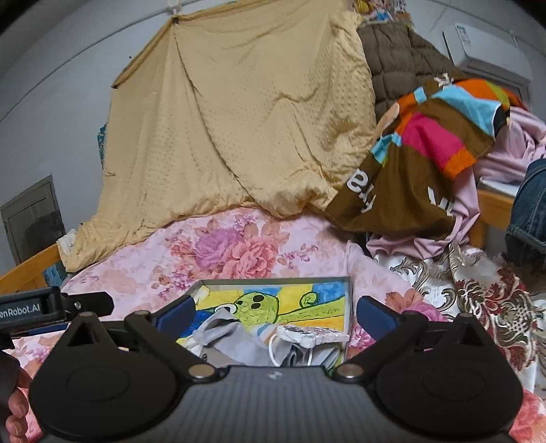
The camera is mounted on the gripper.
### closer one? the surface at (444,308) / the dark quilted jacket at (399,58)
surface at (444,308)

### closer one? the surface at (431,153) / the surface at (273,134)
surface at (431,153)

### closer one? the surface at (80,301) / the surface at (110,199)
surface at (80,301)

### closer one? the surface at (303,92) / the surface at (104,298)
surface at (104,298)

